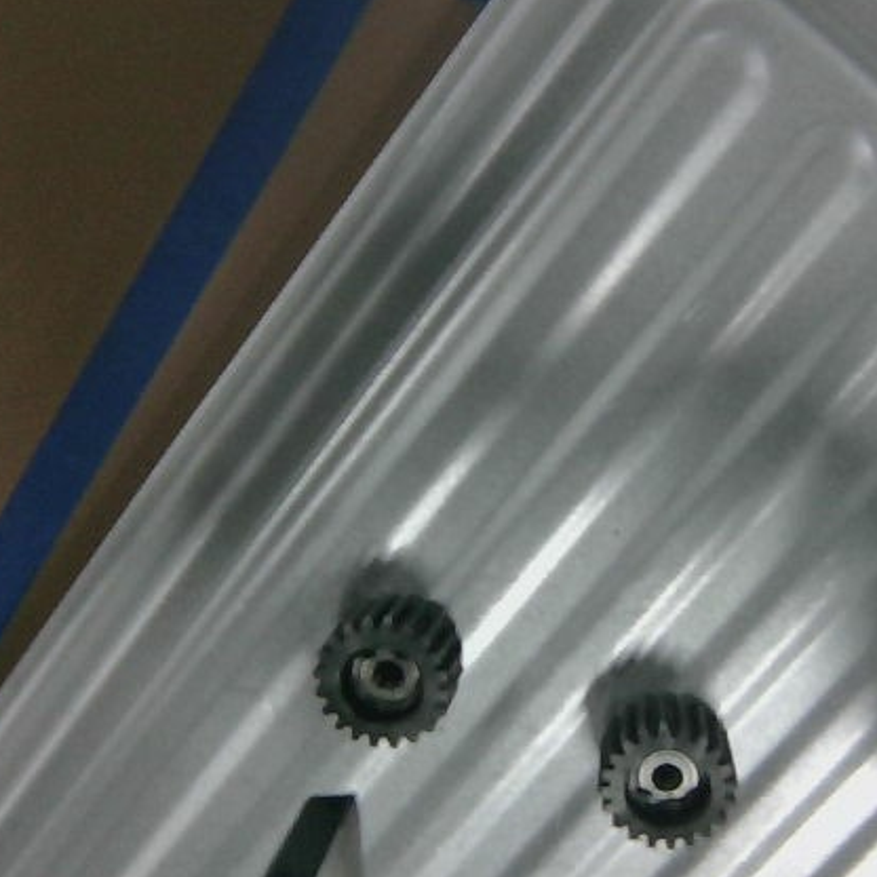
width of the smaller black gear near (391, 665) in scene - 21 millimetres
the smaller black gear near (391, 665) distance from the ribbed metal tray near (770, 338) - 78 millimetres
